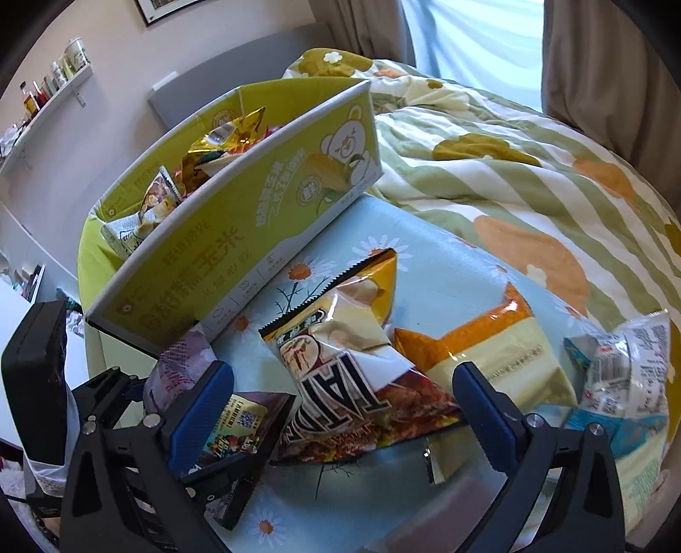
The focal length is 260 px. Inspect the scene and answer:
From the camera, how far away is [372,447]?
115 mm

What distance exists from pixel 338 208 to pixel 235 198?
12.0 centimetres

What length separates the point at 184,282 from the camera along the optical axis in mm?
160

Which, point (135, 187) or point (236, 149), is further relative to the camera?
point (135, 187)

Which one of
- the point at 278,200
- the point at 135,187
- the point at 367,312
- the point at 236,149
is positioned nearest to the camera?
the point at 367,312

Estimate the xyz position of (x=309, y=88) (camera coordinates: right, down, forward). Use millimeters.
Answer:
(-36, -233, 235)

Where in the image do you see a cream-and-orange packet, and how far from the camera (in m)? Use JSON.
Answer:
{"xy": [502, 349], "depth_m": 0.115}

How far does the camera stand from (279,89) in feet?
0.85

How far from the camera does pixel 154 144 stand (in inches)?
9.85

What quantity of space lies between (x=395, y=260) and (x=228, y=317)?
15.5 cm

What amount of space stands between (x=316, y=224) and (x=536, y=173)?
0.51 meters

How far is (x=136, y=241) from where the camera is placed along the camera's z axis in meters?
0.21

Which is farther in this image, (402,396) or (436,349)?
(436,349)

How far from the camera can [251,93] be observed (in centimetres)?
28.4

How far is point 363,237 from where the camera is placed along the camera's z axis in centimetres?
24.5

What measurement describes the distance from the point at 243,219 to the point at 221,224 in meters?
0.02

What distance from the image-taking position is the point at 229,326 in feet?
0.74

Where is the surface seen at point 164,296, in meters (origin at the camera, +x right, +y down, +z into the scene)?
(-0.122, 0.005, 0.151)

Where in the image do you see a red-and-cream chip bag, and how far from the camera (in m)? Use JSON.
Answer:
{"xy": [353, 400], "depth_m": 0.106}
